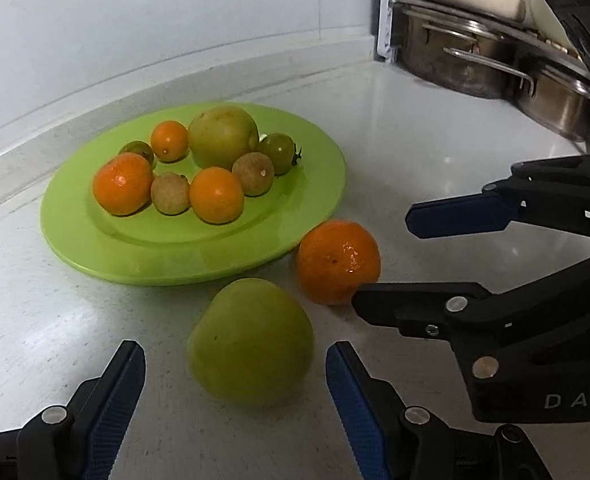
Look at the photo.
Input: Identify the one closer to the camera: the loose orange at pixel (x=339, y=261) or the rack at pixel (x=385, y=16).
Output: the loose orange
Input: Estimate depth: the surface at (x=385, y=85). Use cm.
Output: 44.4 cm
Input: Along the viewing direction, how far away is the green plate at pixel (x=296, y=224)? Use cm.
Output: 19.9 cm
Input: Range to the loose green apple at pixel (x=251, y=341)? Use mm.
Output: 113 mm
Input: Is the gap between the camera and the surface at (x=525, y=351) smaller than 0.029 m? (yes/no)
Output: no
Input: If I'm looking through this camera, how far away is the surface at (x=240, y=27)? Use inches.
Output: 14.0 in
